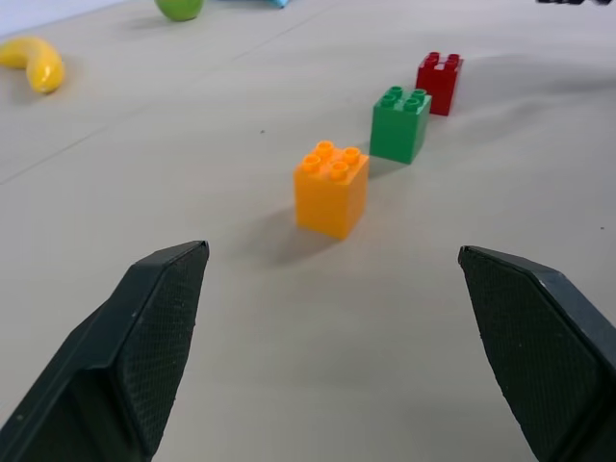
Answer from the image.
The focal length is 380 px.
**Question:** If I'm looking through this camera, how far away is pixel (127, 303)? Answer in a sentence.
**Answer:** The depth of pixel (127, 303) is 2.6 inches.

**Question:** Guess how far pixel (426, 114) is from the lens. Answer in a sentence.
**Answer:** Pixel (426, 114) sits 10.2 inches from the camera.

**Question:** Now determine: pixel (164, 279) or pixel (390, 180), which is farther from the camera? Answer in a sentence.
**Answer:** For pixel (164, 279) versus pixel (390, 180), the deeper object is pixel (390, 180).

**Question:** What's the camera depth reading for pixel (308, 245)? Answer in a sentence.
**Answer:** The camera sees pixel (308, 245) at a depth of 8.2 inches.

